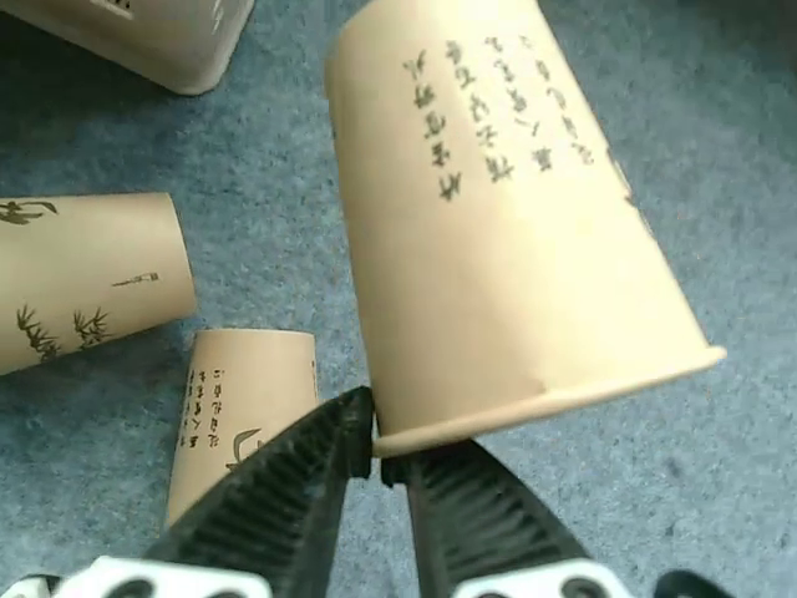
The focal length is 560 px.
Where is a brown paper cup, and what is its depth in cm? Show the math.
Pixel: (95, 270)
Endpoints: (92, 197), (98, 342)
Size in pixels = √((98 − 92)² + (342 − 197)²) = 145 px
Actual size ≈ 5.6 cm
Distance from the camera = focal length × actual size ÷ size in pixels = 560 × 5.6 ÷ 145 = 21.6 cm
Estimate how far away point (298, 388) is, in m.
0.237
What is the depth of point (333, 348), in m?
0.293
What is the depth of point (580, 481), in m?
0.340
